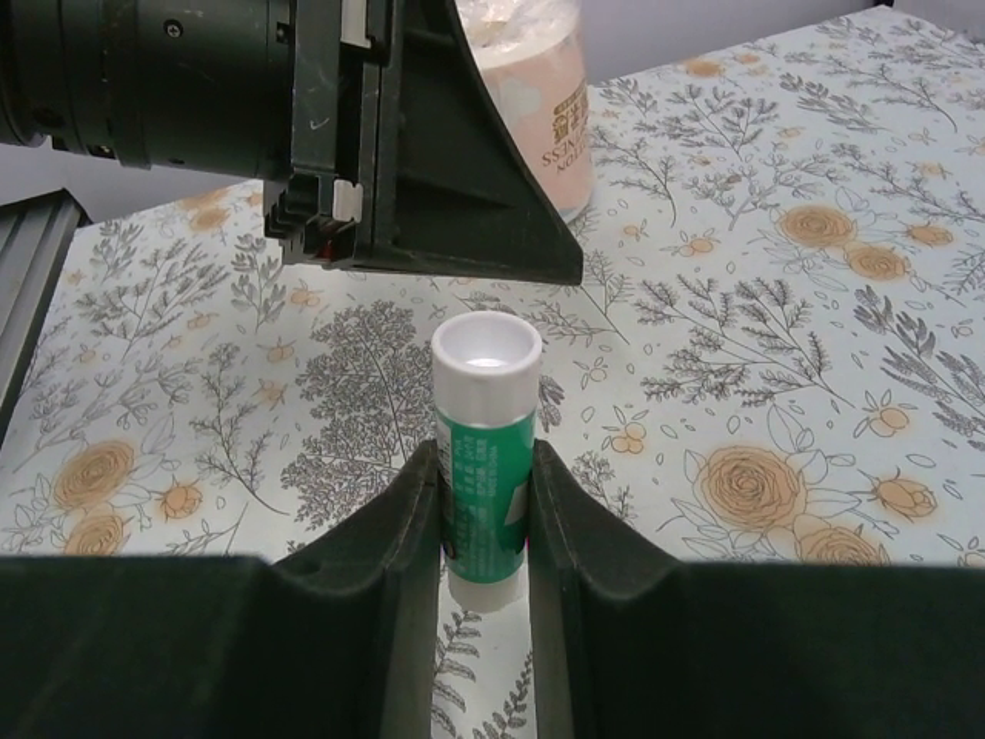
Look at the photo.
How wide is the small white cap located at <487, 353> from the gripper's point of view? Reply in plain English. The physical width of the small white cap located at <487, 353> comes out to 1.8 cm.
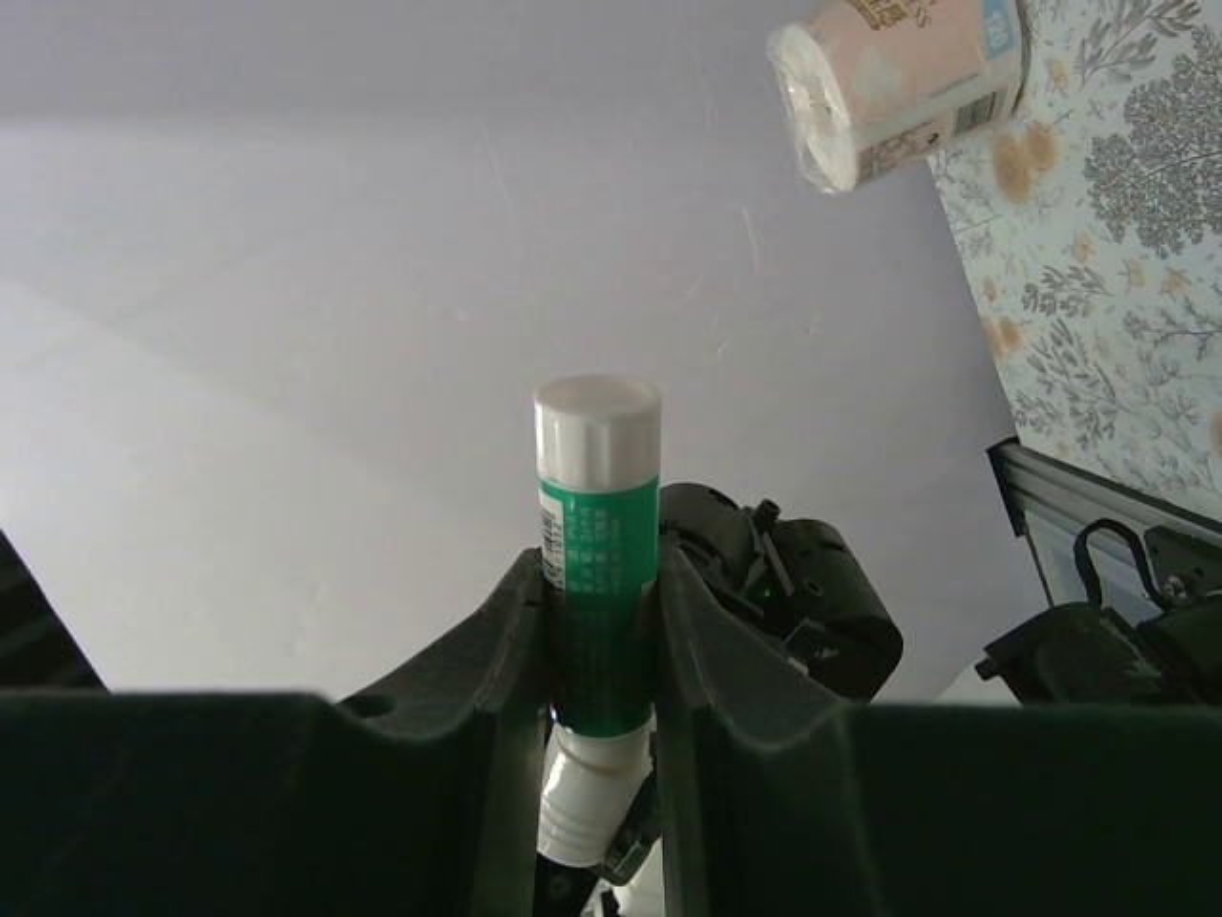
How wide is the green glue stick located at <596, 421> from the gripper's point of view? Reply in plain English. The physical width of the green glue stick located at <596, 421> comes out to 1.8 cm.
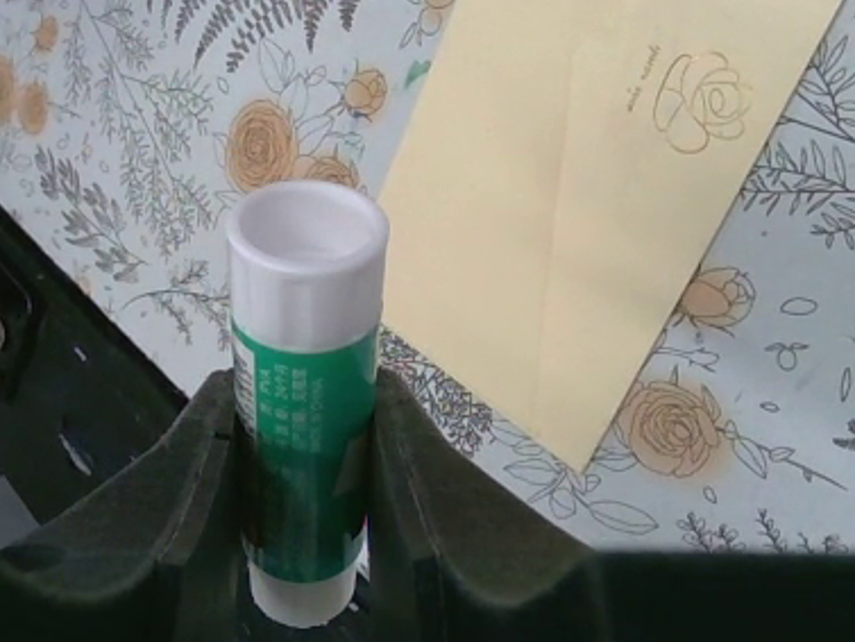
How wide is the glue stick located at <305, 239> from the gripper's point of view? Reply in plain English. The physical width of the glue stick located at <305, 239> comes out to 1.8 cm.
